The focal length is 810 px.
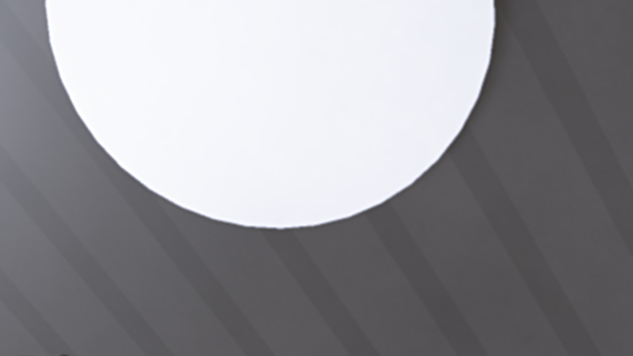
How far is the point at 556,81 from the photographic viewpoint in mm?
192

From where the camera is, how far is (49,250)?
0.22m

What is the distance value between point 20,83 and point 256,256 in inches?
2.99

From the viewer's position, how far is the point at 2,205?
21.8cm

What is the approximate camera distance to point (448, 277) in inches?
8.58

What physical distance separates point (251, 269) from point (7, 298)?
73 mm

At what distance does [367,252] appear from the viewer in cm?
21.6

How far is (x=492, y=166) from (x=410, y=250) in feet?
0.10

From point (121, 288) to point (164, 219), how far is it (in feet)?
0.09

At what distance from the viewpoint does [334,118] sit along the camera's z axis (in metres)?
0.20

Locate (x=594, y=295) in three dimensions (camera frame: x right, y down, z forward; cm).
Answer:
(7.3, 3.1, 21.7)

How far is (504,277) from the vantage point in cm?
21.7

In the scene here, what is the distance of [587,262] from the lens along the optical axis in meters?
0.21

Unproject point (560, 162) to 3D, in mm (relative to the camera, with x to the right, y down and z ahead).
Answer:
(59, -4, 201)
